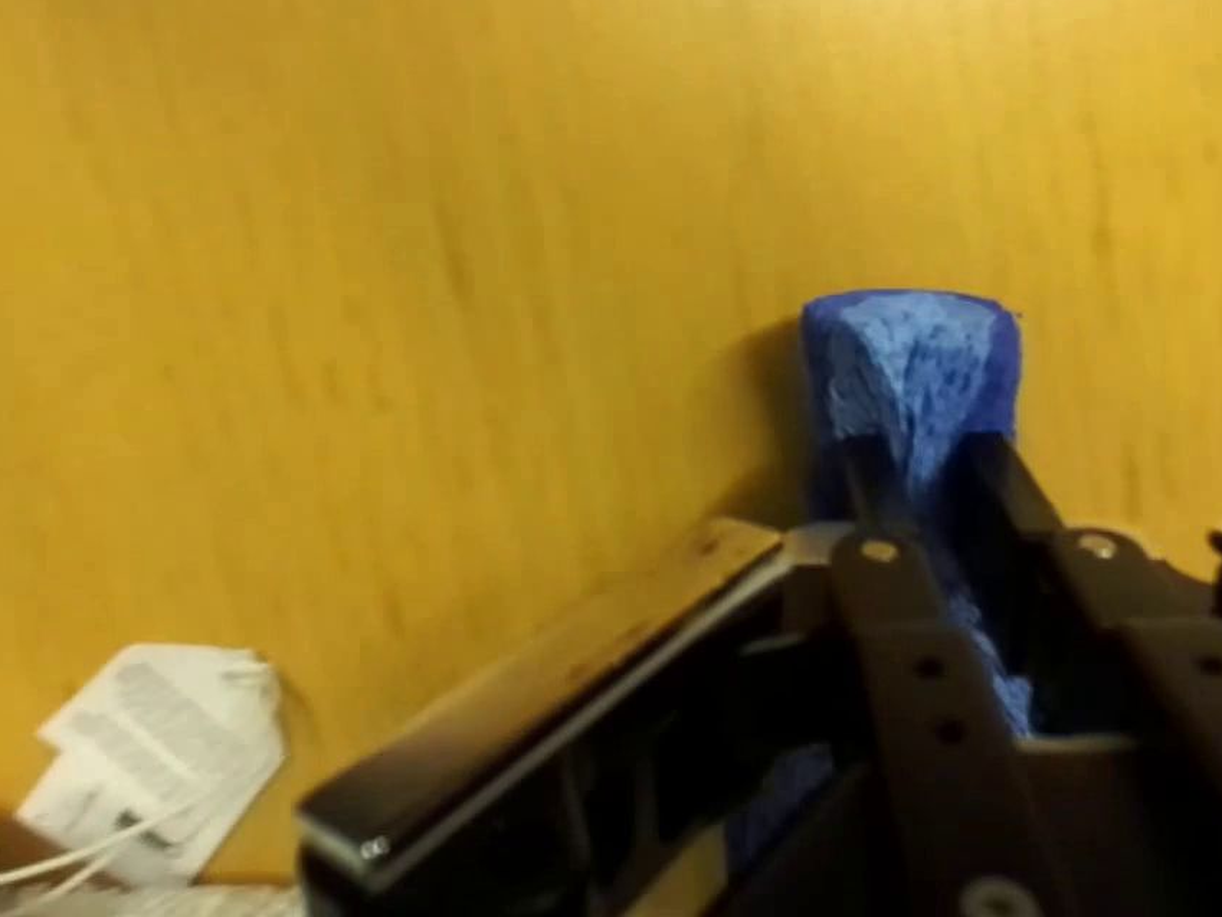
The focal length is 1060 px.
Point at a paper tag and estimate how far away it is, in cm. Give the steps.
Location: (166, 739)
Edges: (87, 844), (232, 650)
Apparent size = √((232 − 87)² + (844 − 650)²) = 242 px
Actual size ≈ 4.4 cm
Depth = focal length × actual size / apparent size = 1060 × 4.4 / 242 = 19.3 cm
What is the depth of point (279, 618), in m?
0.191
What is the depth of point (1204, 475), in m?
0.200
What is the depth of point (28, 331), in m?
0.178
